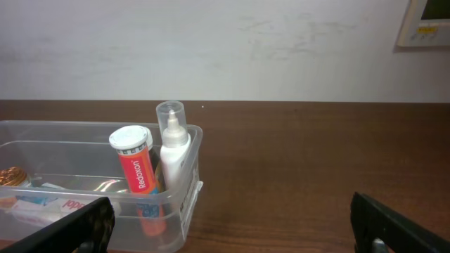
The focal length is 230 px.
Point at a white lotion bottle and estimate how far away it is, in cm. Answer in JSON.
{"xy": [176, 135], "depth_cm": 26.0}
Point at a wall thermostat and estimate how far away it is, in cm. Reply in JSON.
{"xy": [425, 29], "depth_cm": 48.7}
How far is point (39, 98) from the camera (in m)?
0.69
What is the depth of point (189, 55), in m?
0.59
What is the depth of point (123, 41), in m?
0.59
